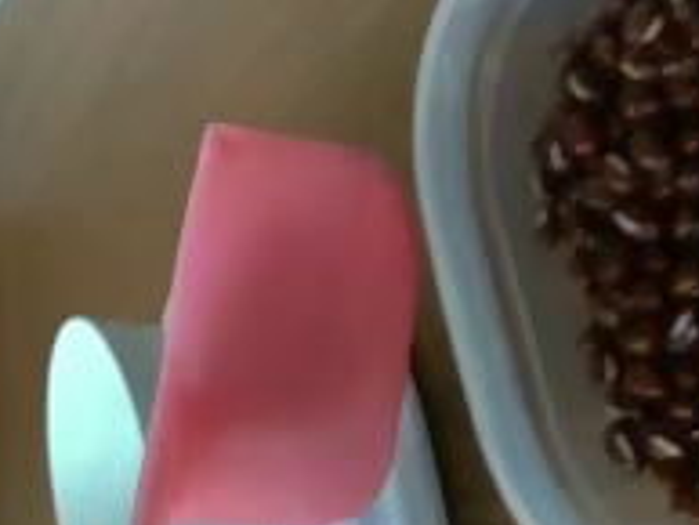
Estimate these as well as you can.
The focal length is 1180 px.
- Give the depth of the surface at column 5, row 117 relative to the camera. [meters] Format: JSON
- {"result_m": 0.816}
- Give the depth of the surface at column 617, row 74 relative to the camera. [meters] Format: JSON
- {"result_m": 0.205}
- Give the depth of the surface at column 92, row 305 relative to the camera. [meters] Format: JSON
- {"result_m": 0.676}
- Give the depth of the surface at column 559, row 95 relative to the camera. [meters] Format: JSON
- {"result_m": 0.216}
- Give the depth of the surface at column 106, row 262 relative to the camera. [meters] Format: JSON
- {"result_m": 0.639}
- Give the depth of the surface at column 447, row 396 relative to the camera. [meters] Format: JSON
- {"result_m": 0.359}
